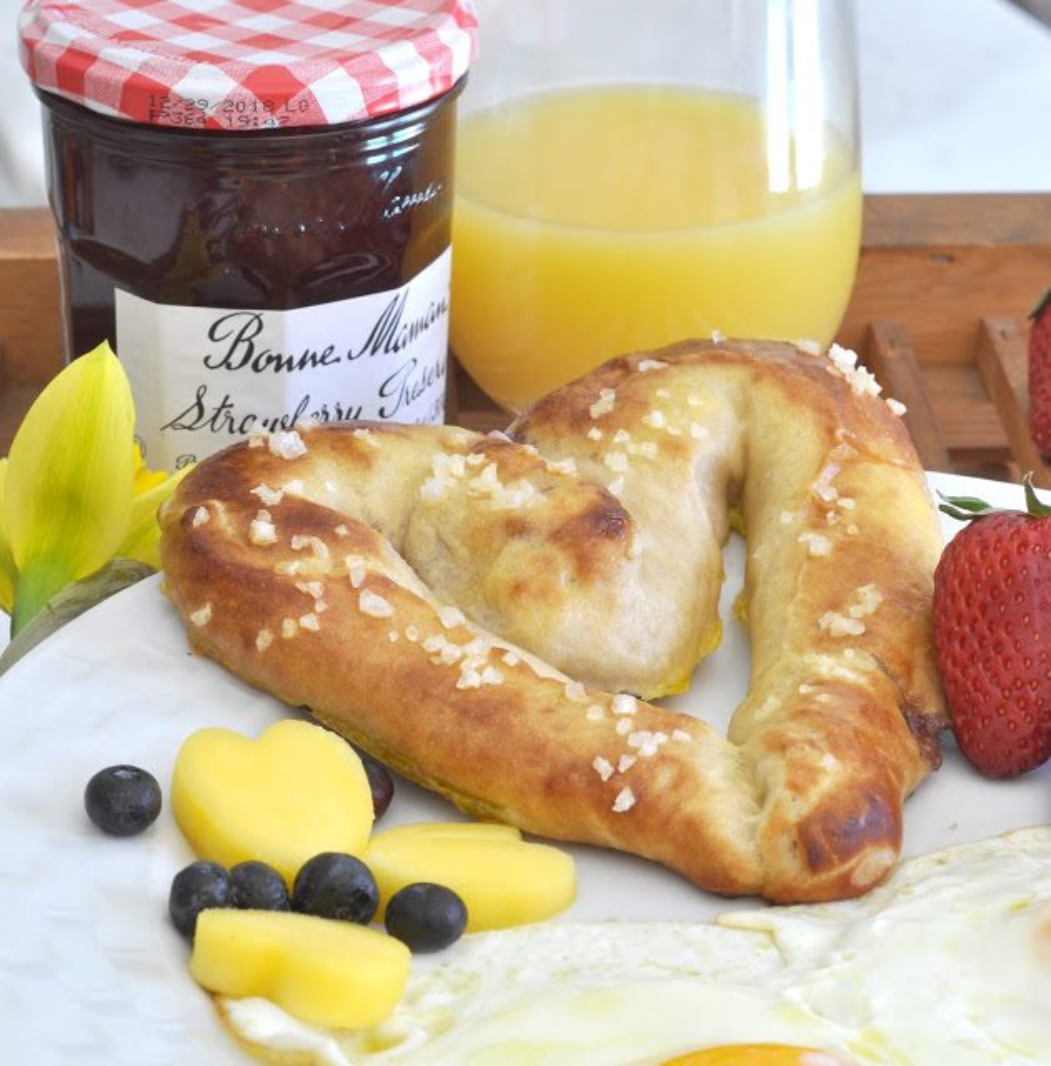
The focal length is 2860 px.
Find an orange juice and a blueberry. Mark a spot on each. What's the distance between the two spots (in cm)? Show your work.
Orange juice: at (640, 232), depth ≈ 59.4 cm
Blueberry: at (335, 888), depth ≈ 40.4 cm
Difference across the image ≈ 12.4 cm
Depth difference = 59.4 - 40.4 = 19.0 cm
Distance = sqrt(difference across the image^2 + depth difference^2) = sqrt(12.4^2 + 19.0^2) = 22.7 cm
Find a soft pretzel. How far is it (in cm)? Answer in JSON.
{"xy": [602, 608], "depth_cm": 45.3}
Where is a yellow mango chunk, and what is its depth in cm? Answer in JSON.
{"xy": [302, 965], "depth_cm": 39.0}
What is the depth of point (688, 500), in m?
0.478
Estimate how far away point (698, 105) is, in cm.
60.8
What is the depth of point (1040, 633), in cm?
44.1
